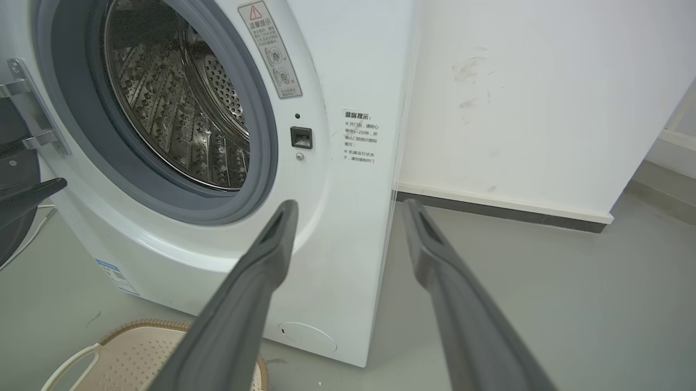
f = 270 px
**Question:** What's the depth of the white wall located at (517, 98) in this frame? Use a full sentence.
**Answer:** The camera sees the white wall located at (517, 98) at a depth of 71.0 centimetres.

**Question:** Find the real distance, not the image one, between the white wall located at (517, 98) and the spot at pixel (418, 213). Use a full sentence.
**Answer:** The Euclidean distance from the white wall located at (517, 98) to the spot at pixel (418, 213) measures 79.7 centimetres.

**Question:** Distance between the spot at pixel (232, 110) and the spot at pixel (378, 328) please
Use a full sentence.
**Answer:** The distance of the spot at pixel (232, 110) from the spot at pixel (378, 328) is about 68.0 centimetres.

